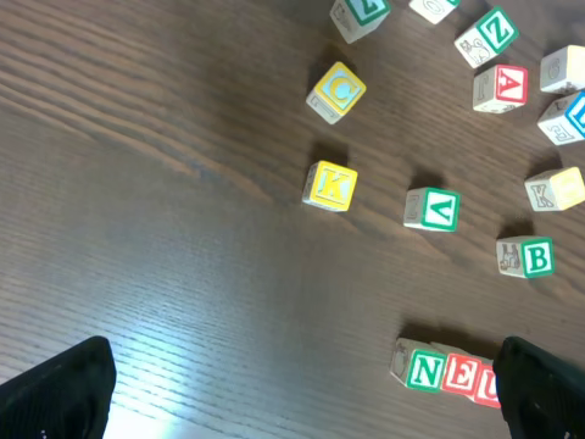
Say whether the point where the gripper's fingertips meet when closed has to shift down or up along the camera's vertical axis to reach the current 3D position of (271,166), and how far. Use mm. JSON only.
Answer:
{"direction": "up", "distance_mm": 75}

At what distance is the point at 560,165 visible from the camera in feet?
1.173

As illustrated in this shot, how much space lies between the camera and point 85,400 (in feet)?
0.284

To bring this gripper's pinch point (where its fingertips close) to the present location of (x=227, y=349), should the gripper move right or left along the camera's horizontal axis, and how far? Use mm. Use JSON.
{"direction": "left", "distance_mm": 51}

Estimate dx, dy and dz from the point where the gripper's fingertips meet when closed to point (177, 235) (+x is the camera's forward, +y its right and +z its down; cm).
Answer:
(20.3, -8.7, -2.2)

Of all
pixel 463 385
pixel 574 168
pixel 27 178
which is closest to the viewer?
pixel 27 178

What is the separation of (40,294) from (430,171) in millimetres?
315

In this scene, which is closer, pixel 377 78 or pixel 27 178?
pixel 27 178

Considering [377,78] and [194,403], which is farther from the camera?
[377,78]

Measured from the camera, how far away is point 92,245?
287 millimetres

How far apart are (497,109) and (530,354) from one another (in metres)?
0.309

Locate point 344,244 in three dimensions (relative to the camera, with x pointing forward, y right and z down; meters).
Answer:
(0.320, 0.042, 0.020)

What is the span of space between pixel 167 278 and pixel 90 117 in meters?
0.129

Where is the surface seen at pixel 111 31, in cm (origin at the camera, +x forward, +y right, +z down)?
(29.1, -13.3, -13.8)

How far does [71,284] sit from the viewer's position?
285 millimetres

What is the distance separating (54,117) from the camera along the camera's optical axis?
0.284 meters

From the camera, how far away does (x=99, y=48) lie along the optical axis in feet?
0.950

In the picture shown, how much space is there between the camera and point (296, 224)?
314 millimetres

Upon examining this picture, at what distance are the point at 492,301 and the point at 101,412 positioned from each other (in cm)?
33.5

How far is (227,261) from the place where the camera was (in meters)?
0.304

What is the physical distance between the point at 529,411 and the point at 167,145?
0.276m

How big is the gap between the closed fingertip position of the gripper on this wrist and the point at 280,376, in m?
0.234

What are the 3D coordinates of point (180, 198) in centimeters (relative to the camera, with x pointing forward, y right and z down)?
(29.9, -8.3, -1.6)

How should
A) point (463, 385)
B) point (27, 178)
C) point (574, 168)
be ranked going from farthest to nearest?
point (574, 168) → point (463, 385) → point (27, 178)

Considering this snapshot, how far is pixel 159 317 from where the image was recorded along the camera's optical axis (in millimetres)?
295

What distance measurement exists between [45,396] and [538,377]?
9.5 cm
